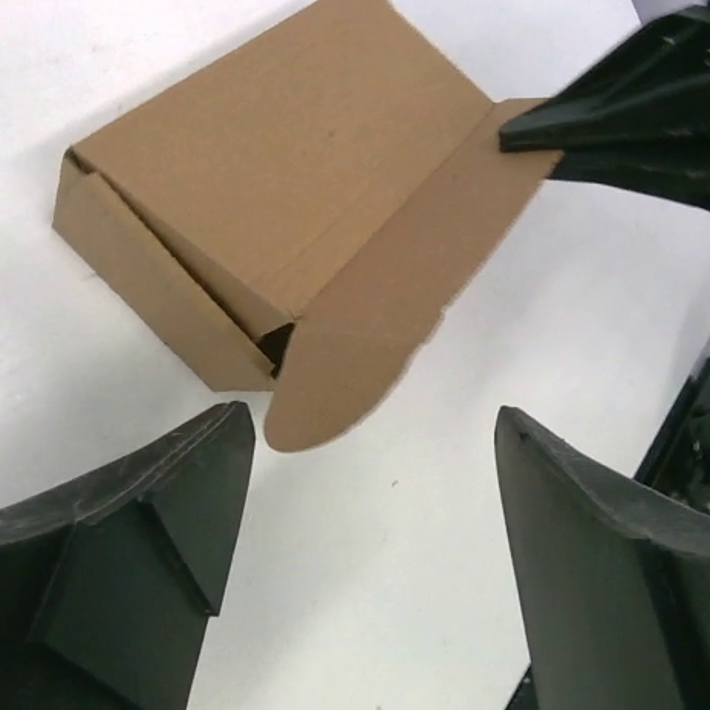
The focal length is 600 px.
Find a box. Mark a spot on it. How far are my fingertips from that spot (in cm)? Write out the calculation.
Where the fingertips would meet: at (369, 407), depth ≈ 15.0 cm
Box: at (294, 208), depth ≈ 21.5 cm
Ahead = object depth - fingertip depth = 21.5 - 15.0 = 6.5 cm
Right of the fingertips ≈ -2.9 cm
Down from the fingertips ≈ -6.4 cm
Distance = √(ahead² + right² + down²) = √(6.5² + (-2.9)² + (-6.4)²) = 9.6 cm
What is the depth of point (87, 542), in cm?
7.1
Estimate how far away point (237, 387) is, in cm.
23.9
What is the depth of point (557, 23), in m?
0.491
